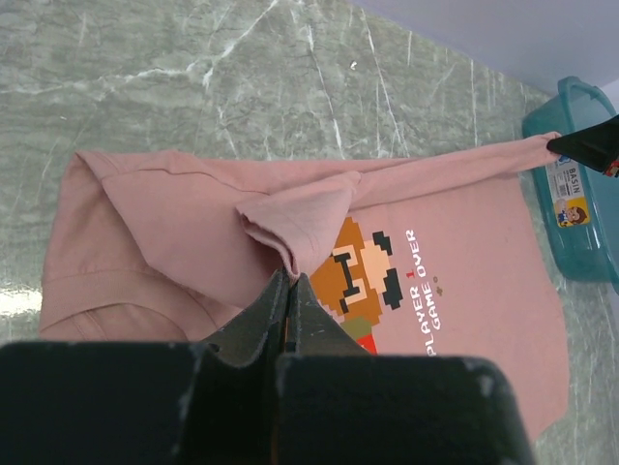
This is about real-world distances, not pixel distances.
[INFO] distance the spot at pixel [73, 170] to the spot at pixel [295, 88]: 8.7 in
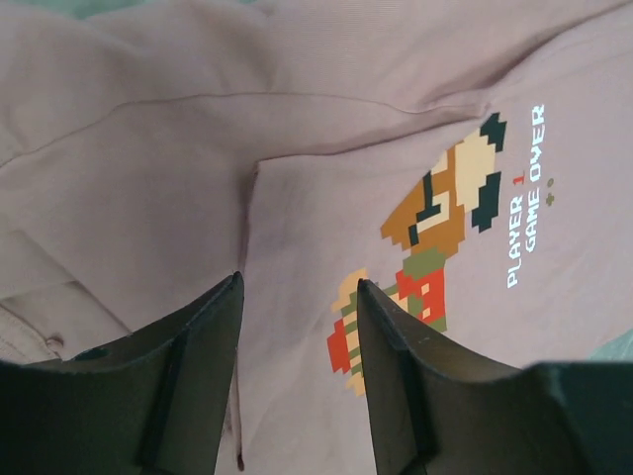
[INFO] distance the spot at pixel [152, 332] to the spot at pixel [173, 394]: 0.7 in
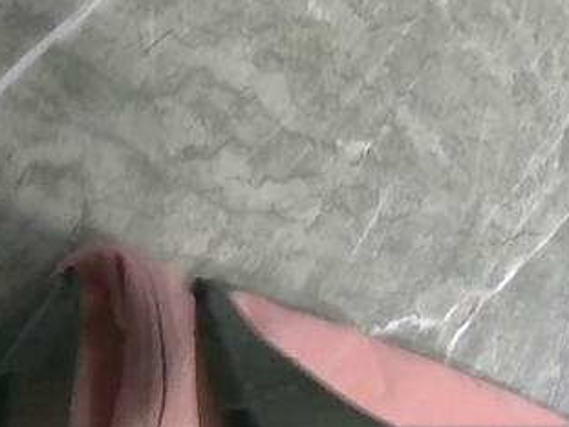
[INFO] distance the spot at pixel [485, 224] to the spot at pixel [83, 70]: 8.1 in
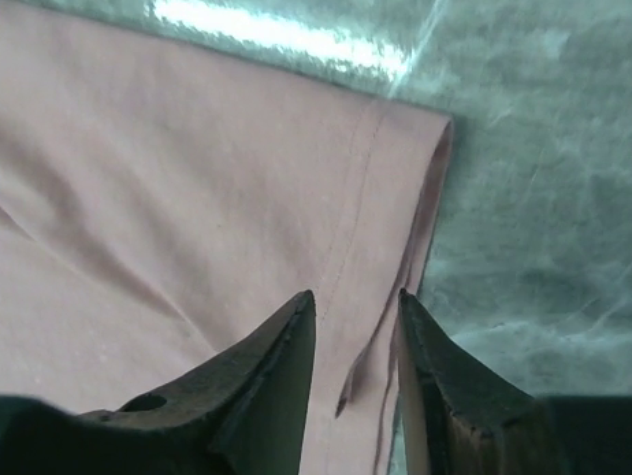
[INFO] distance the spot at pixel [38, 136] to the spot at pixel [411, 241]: 6.2 in
